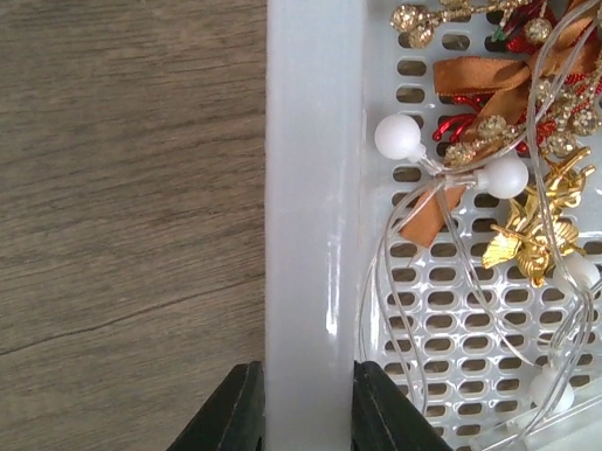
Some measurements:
Q1. How far off is the spot at pixel (x=275, y=394) from whoever took this picture? Measure in centimetres. A rough figure will do.
A1. 8 cm

Q2. How far off is the spot at pixel (x=520, y=196) from whoever took this picture? Measure in centimetres. A rough figure will do.
A2. 17 cm

Q3. How far off is the spot at pixel (x=125, y=400) from whoever took this picture? Measure in centimetres. A rough figure will do.
A3. 18 cm

